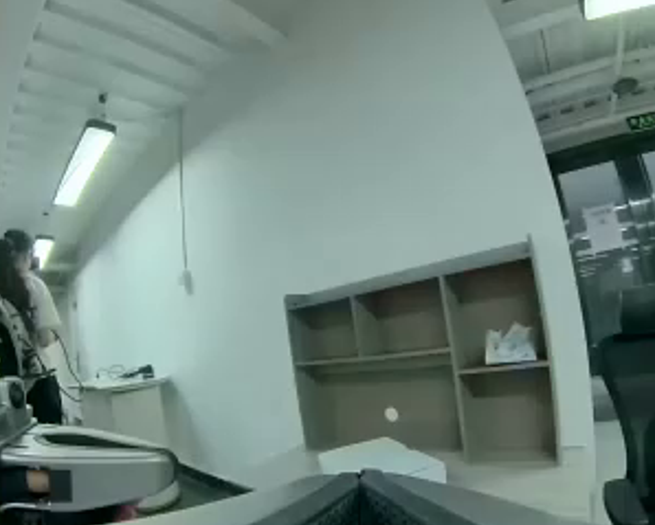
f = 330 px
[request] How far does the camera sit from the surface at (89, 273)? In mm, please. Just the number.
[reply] 3695
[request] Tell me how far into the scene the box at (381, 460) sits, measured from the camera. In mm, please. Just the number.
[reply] 797
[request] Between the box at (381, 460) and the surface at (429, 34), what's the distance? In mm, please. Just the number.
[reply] 1479
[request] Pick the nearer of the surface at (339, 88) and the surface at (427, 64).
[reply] surface at (427, 64)
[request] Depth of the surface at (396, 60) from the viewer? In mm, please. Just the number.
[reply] 1215
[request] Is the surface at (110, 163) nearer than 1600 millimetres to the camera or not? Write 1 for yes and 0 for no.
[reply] 0
